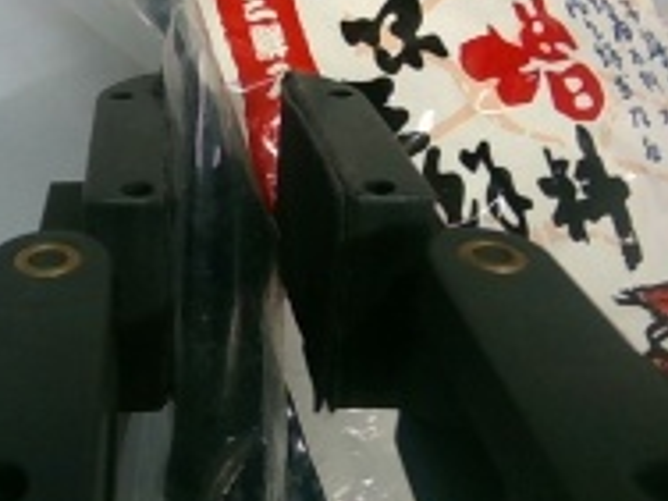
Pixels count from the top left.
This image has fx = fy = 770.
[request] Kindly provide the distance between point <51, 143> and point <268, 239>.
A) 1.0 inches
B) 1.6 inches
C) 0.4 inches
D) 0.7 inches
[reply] B)
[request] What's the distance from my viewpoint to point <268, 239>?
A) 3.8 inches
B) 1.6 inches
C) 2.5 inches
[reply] A)
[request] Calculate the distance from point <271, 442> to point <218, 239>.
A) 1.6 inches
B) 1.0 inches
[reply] B)
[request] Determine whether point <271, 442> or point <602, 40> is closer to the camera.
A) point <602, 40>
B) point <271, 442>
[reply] B)
